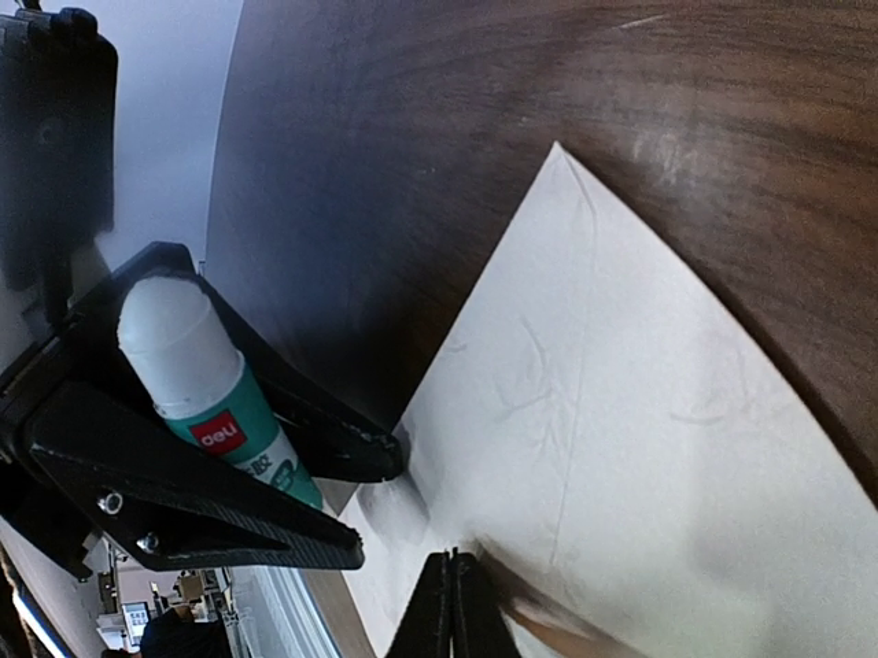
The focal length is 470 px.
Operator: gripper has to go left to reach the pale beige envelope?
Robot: No.
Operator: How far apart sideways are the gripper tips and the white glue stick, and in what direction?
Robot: Left: 4.9 centimetres.
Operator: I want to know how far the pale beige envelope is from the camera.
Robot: Approximately 6.4 centimetres.
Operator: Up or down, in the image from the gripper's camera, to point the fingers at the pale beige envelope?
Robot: Up.
